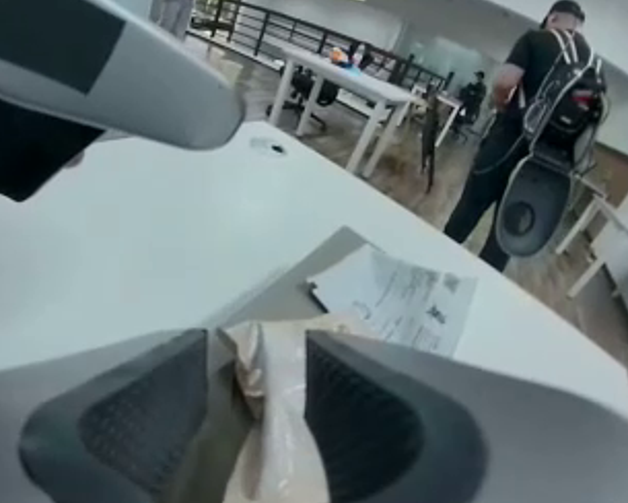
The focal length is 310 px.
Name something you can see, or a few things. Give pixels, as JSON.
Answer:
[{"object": "tan packet", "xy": [262, 471]}]

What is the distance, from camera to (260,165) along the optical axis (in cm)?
42.6

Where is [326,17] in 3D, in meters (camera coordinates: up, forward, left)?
(3.957, 4.434, -0.365)

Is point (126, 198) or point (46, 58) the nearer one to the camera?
point (46, 58)

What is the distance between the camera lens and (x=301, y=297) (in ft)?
0.61

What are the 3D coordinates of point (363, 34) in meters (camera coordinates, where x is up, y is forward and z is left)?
(3.547, 4.432, -0.968)

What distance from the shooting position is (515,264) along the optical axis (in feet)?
7.88

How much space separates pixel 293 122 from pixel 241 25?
3.32m

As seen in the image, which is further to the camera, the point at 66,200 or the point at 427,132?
the point at 427,132

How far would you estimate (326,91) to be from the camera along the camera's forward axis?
2558 mm

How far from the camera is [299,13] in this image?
452.1 cm

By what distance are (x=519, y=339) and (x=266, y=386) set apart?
0.37 metres

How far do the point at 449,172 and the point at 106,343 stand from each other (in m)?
3.94

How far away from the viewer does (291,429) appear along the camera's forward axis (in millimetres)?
118

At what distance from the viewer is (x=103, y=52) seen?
4.8cm

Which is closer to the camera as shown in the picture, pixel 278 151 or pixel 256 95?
pixel 278 151

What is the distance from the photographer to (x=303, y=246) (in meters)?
0.34

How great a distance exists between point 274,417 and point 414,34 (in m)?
5.55
